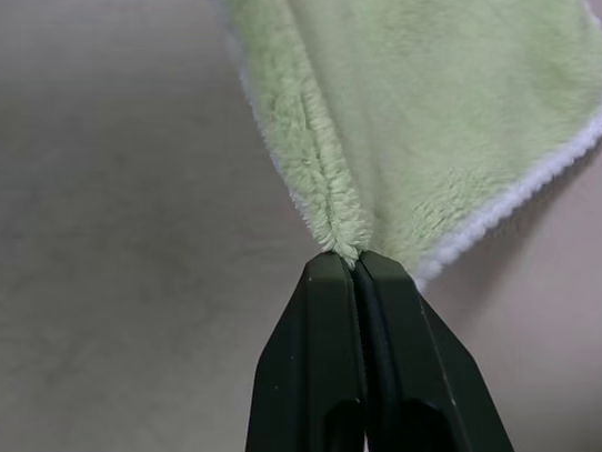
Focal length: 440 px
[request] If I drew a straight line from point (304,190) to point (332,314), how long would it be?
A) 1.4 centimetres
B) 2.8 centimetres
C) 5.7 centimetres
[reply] B)
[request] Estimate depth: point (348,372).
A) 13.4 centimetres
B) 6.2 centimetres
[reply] B)
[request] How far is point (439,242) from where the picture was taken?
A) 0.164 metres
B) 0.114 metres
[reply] B)
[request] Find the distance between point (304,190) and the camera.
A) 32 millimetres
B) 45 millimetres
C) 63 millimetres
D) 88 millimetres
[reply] D)
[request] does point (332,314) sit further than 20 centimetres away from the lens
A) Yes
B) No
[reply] B)
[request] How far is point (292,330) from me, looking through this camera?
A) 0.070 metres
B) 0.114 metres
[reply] A)
